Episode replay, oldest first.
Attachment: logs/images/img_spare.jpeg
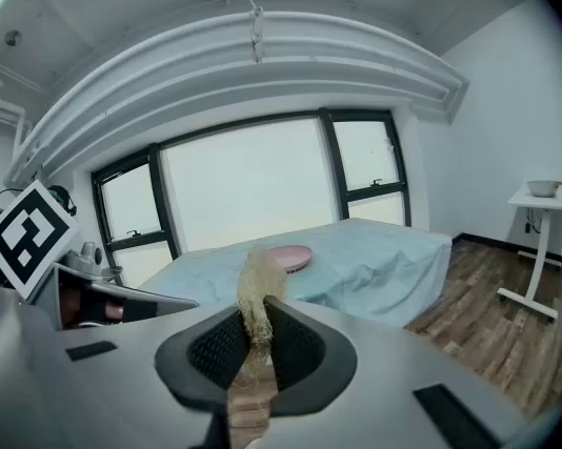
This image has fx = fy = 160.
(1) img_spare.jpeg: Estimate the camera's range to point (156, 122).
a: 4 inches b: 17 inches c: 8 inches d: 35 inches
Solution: d: 35 inches
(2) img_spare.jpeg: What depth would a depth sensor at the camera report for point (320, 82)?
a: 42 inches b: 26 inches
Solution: a: 42 inches
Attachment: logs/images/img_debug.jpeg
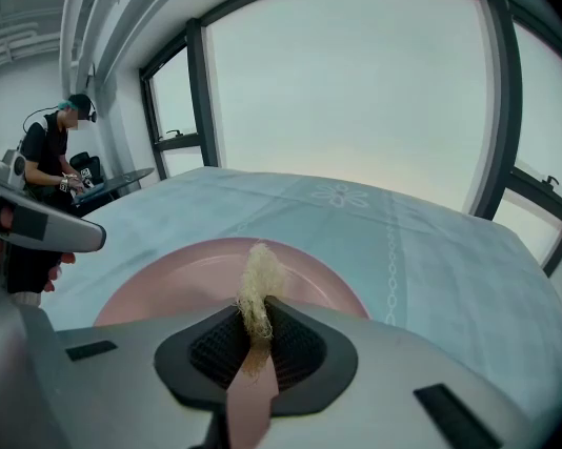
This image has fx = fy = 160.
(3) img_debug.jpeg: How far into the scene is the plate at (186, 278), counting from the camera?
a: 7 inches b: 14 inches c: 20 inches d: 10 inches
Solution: a: 7 inches
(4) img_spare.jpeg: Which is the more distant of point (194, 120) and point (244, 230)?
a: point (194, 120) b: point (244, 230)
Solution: b: point (244, 230)
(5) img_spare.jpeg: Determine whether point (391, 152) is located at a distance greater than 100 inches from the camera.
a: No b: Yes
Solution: a: No
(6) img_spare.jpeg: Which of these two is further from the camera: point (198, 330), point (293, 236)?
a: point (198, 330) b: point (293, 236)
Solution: b: point (293, 236)
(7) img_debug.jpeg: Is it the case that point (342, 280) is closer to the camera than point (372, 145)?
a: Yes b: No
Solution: a: Yes
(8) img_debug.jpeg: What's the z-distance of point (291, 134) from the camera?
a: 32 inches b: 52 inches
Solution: a: 32 inches
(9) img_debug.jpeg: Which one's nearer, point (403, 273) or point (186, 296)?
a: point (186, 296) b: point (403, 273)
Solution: a: point (186, 296)
